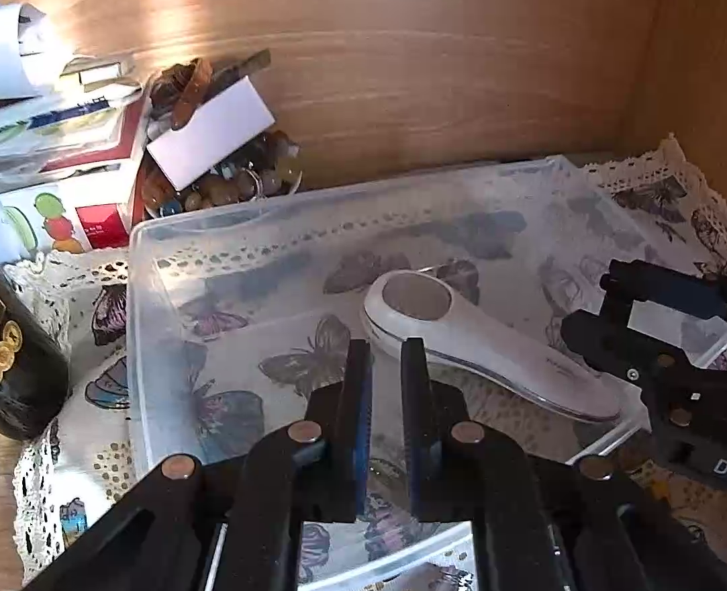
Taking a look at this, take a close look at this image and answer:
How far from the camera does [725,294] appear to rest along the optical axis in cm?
13.7

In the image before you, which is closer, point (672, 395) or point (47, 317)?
point (672, 395)

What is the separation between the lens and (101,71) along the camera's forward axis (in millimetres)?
174

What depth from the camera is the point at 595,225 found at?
308mm

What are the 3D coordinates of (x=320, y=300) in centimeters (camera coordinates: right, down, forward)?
(-2.5, 0.3, 24.0)

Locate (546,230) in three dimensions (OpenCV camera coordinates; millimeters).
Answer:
(144, -49, 300)

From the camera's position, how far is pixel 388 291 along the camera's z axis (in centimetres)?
20.1

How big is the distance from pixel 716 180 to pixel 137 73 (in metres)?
0.530

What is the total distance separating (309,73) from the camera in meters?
0.270

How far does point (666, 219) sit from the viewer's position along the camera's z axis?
0.328 metres

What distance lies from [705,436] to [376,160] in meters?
0.322

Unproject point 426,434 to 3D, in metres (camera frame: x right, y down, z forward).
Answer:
(0.012, 0.029, 0.081)

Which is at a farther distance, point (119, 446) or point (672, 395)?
point (119, 446)

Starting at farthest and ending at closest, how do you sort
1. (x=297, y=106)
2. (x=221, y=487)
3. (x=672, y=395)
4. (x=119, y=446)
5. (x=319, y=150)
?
1. (x=319, y=150)
2. (x=297, y=106)
3. (x=119, y=446)
4. (x=672, y=395)
5. (x=221, y=487)

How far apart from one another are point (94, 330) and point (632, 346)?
0.262 metres

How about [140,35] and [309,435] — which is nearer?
[309,435]

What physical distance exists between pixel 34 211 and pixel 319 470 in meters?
0.191

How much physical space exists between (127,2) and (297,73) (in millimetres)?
137

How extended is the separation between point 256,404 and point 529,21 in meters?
0.362

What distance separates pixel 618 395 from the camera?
0.194 metres

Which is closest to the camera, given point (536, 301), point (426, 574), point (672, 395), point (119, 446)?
point (672, 395)

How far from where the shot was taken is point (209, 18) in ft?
0.702

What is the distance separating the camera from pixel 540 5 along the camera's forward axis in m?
0.272
